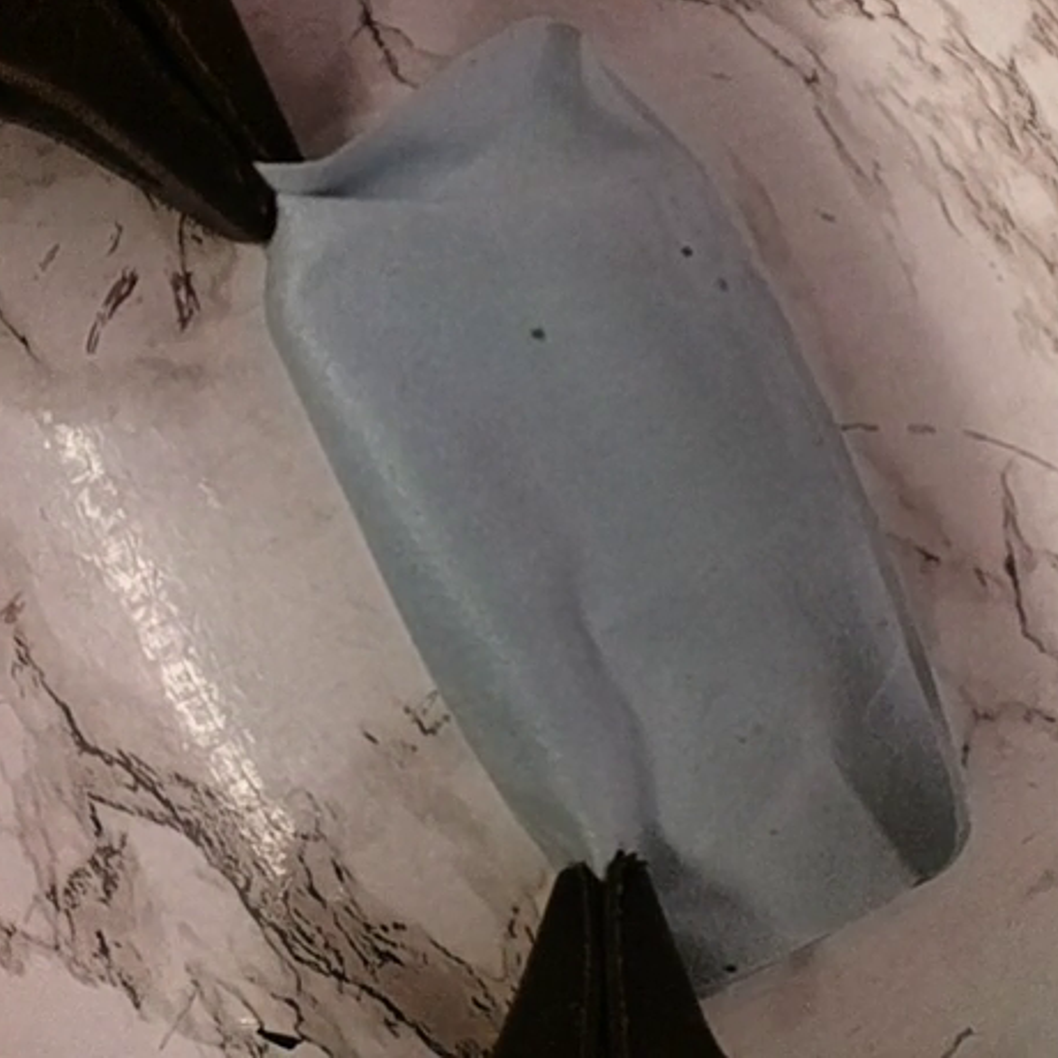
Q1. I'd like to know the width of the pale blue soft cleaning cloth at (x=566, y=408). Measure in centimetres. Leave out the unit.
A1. 6.2

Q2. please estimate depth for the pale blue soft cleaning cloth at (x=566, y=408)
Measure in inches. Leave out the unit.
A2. 3.9

